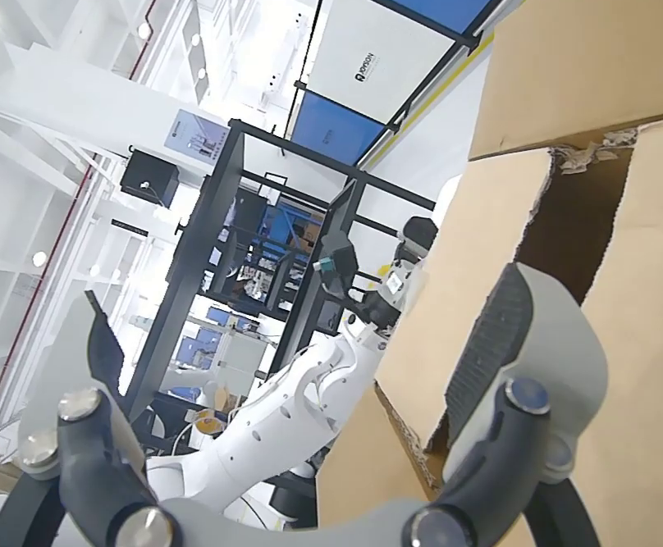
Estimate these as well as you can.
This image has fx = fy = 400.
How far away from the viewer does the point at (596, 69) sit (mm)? 229 mm.
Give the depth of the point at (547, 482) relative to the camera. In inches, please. 3.3 in.
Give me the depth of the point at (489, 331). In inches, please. 3.9 in.
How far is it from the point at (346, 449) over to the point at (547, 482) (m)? 0.347 m.
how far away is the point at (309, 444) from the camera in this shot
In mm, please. 527 mm.
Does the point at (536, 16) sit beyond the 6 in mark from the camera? Yes.
